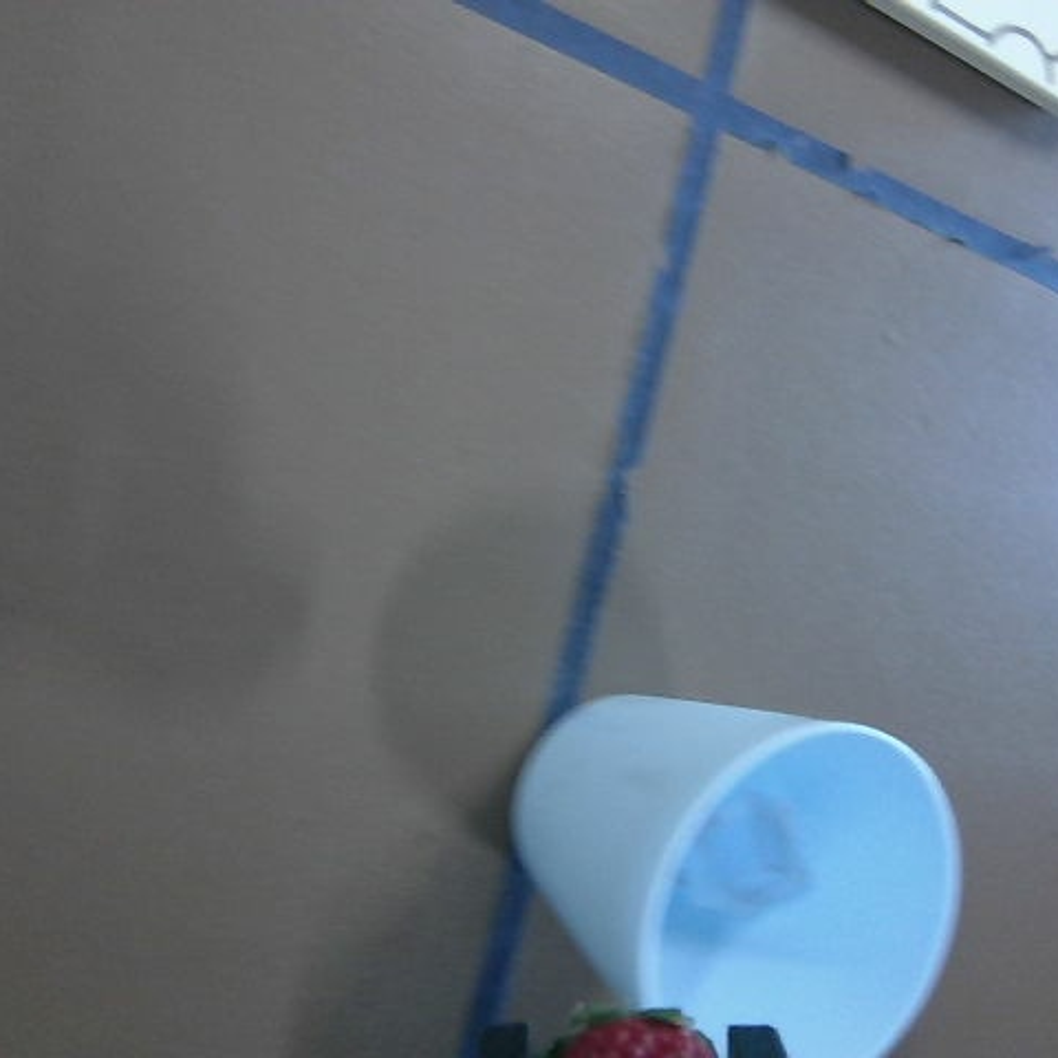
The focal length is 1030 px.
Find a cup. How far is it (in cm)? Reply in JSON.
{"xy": [750, 924], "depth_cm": 24.8}
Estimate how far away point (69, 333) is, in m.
0.211
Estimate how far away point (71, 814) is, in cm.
21.6
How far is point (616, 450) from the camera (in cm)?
26.9
